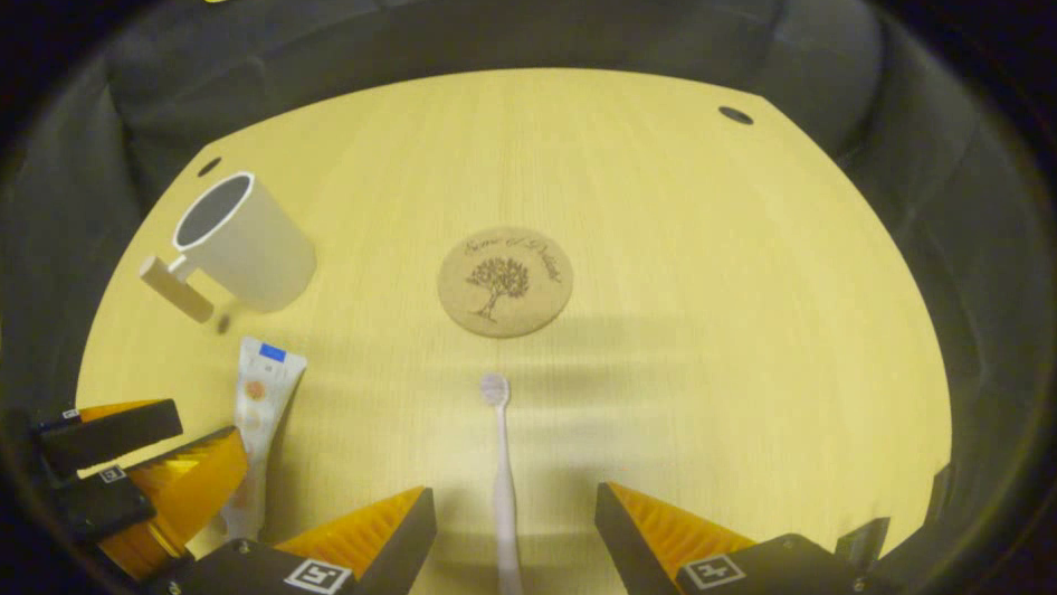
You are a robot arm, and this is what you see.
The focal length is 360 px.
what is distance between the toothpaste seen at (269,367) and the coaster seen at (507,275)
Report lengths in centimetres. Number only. 19.1
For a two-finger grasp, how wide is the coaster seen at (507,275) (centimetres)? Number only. 9.9
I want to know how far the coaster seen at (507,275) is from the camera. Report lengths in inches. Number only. 10.3
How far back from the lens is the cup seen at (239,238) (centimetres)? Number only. 18.0
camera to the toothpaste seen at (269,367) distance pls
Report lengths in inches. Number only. 8.3
